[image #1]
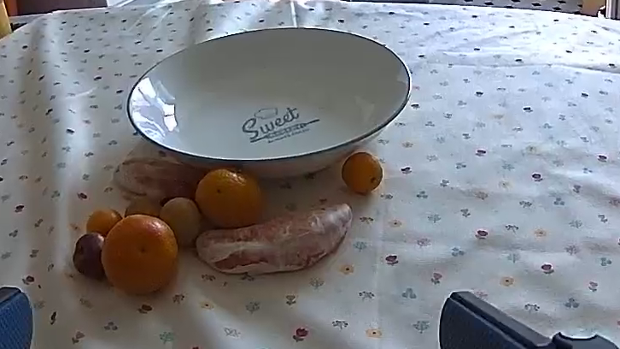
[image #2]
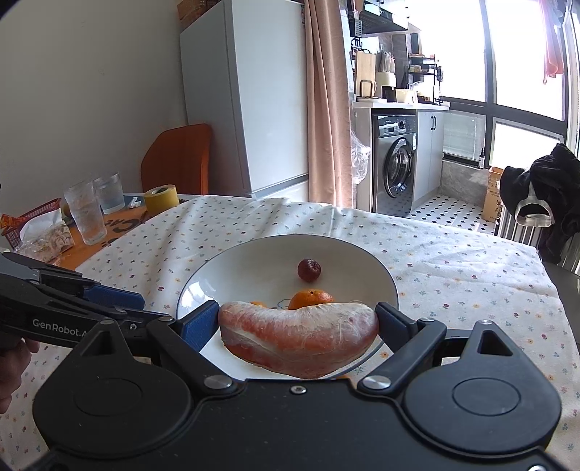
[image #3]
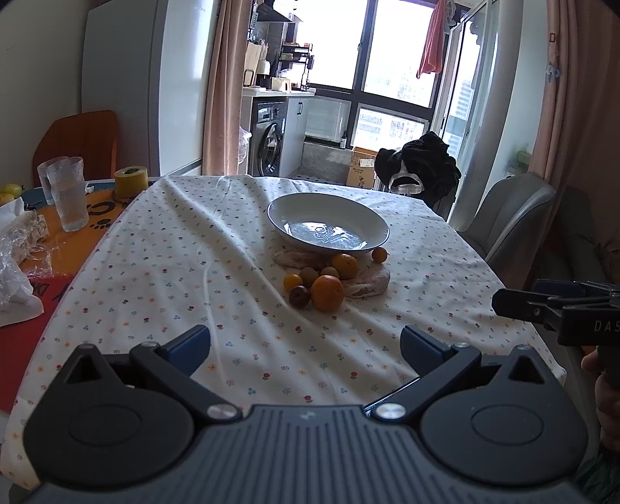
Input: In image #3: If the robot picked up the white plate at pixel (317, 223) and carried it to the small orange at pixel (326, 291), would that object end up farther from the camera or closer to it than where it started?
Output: closer
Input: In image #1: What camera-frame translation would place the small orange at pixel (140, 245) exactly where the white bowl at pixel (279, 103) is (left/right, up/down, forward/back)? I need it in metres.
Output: 0.085 to the right; 0.085 up; 0.163 forward
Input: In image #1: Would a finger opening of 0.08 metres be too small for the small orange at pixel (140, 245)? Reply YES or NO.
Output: NO
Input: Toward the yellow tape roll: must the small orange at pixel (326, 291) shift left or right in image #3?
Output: left
